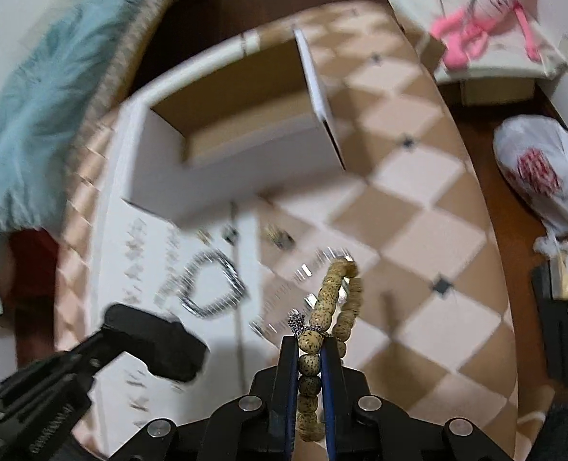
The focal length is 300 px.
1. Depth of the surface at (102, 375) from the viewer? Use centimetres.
28.2
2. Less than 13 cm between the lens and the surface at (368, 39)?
No
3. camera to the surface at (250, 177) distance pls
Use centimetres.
24.1
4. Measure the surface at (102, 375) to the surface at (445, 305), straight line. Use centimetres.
37.4
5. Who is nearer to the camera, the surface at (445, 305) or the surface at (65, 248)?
surface at (445, 305)
